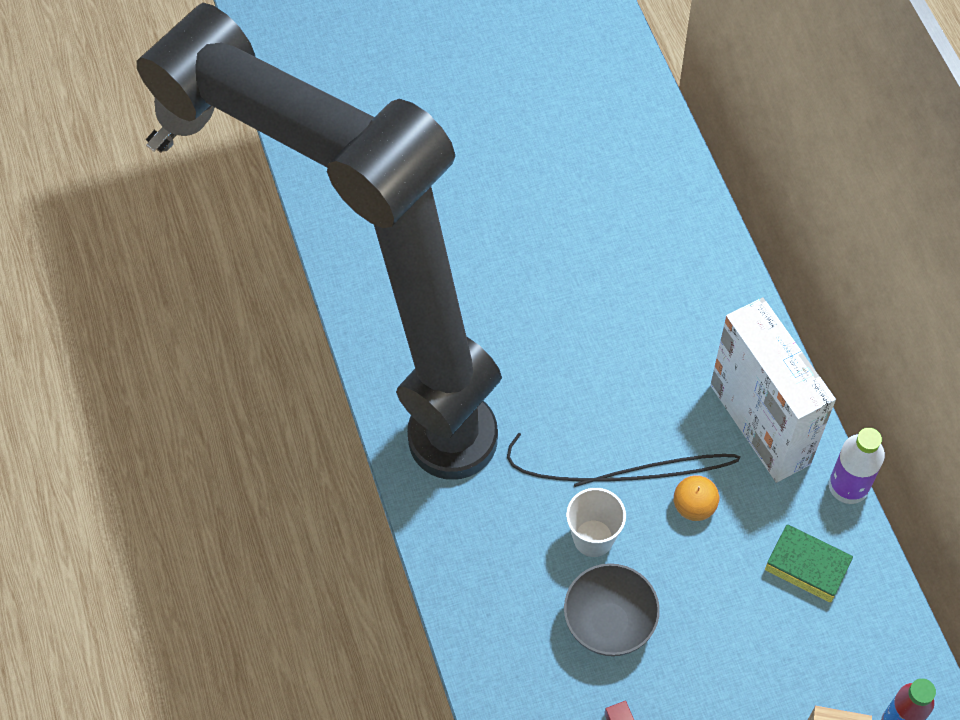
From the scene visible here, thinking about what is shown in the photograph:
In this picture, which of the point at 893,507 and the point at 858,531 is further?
the point at 893,507

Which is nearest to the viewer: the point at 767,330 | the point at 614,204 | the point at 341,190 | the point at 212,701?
the point at 341,190

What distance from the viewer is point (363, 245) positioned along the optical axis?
2495mm

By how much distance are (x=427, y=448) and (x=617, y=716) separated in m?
0.442

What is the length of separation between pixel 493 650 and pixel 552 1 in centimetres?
107.1

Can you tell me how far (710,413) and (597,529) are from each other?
0.237 m

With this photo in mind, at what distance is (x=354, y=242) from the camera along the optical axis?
8.194 ft

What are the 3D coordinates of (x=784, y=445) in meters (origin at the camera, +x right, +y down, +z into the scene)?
(0.397, 0.111, 2.216)

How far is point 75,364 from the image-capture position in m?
3.367

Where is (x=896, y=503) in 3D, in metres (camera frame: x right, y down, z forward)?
(0.753, 0.260, 3.074)

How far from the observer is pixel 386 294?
8.057 feet

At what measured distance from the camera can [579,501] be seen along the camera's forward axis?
2231 millimetres

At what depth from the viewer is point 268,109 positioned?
1871 mm

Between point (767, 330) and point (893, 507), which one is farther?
point (893, 507)

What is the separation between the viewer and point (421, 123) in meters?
1.785

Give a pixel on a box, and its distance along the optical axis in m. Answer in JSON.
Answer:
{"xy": [771, 389], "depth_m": 2.169}

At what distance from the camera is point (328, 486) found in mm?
3236

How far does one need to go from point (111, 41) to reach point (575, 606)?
6.755 feet
